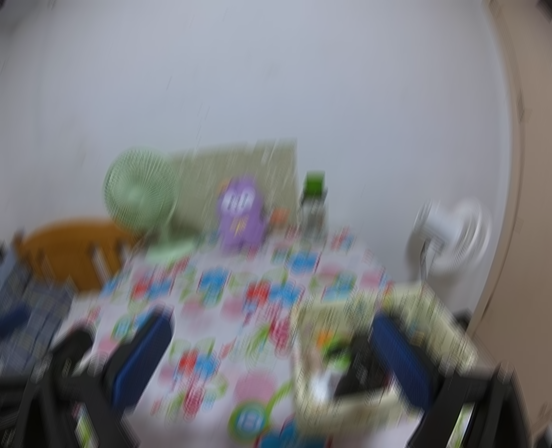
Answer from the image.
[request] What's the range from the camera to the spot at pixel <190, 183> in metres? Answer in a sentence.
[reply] Relative to the camera, the spot at pixel <190, 183> sits at a depth of 0.753 m.
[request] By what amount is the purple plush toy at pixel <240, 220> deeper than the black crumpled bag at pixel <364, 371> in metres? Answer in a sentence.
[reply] Depth-wise, the purple plush toy at pixel <240, 220> exceeds the black crumpled bag at pixel <364, 371> by 0.462 m.
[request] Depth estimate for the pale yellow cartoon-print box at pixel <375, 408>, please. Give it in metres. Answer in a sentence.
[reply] In camera coordinates, the pale yellow cartoon-print box at pixel <375, 408> has a depth of 0.149 m.
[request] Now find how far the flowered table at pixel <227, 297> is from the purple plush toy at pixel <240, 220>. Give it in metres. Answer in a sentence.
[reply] The 3D distance between the purple plush toy at pixel <240, 220> and the flowered table at pixel <227, 297> comes to 0.256 m.
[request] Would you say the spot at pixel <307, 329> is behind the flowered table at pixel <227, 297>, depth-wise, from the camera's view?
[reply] No
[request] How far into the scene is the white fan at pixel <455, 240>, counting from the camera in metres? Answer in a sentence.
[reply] Measured from the camera, the white fan at pixel <455, 240> is 0.631 m away.
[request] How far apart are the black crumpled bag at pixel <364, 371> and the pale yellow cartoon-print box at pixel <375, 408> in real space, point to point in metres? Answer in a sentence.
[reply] Measured in 3D, the distance from the black crumpled bag at pixel <364, 371> to the pale yellow cartoon-print box at pixel <375, 408> is 0.058 m.
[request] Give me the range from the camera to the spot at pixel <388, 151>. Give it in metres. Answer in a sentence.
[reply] The camera is separated from the spot at pixel <388, 151> by 0.739 m.
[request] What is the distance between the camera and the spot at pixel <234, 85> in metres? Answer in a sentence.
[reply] The camera sees the spot at pixel <234, 85> at a depth of 0.658 m.
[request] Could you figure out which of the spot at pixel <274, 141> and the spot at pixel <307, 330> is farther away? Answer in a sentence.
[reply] Of the spot at pixel <274, 141> and the spot at pixel <307, 330>, the one with the larger depth is the spot at pixel <274, 141>.
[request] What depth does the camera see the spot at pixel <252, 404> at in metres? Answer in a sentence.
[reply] The range from the camera to the spot at pixel <252, 404> is 0.241 m.
